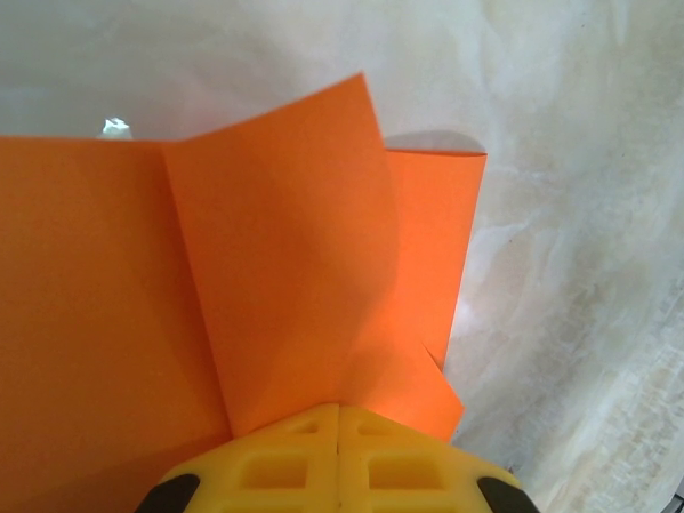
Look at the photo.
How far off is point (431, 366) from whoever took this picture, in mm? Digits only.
107
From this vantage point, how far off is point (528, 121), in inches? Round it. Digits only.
4
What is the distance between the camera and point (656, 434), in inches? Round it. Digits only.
12
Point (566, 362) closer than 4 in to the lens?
No
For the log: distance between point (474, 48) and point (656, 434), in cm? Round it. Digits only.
34
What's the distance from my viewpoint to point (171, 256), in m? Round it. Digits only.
0.06
